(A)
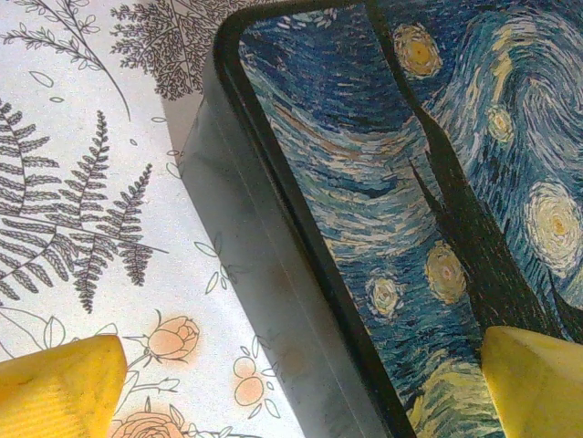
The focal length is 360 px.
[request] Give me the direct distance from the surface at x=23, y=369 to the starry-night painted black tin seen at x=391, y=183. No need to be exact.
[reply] 9 cm
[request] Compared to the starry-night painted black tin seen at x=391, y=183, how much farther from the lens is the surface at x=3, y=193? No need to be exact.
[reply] 4 cm
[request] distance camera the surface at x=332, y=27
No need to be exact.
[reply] 9 cm
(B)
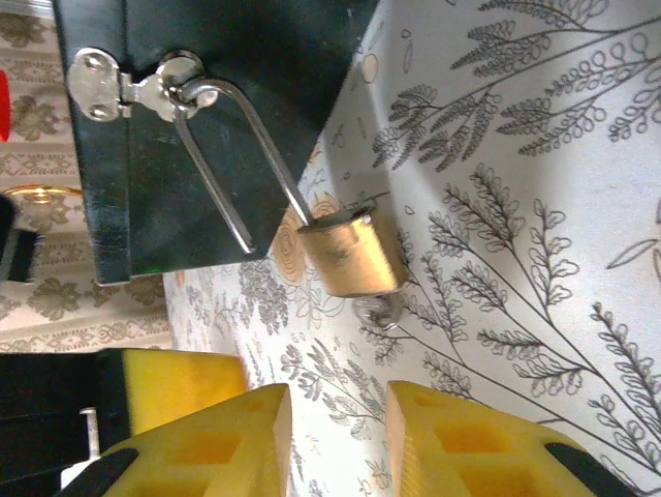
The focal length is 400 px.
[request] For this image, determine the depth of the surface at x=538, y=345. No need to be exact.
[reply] 9 cm
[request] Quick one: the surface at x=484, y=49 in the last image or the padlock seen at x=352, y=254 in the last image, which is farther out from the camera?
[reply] the padlock seen at x=352, y=254 in the last image
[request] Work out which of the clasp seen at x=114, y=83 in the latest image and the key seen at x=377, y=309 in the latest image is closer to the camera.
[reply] the clasp
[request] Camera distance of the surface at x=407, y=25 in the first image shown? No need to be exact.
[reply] 10 cm
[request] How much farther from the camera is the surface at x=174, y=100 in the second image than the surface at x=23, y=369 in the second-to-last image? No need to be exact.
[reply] 4 cm
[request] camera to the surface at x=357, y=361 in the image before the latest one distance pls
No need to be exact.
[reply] 8 cm
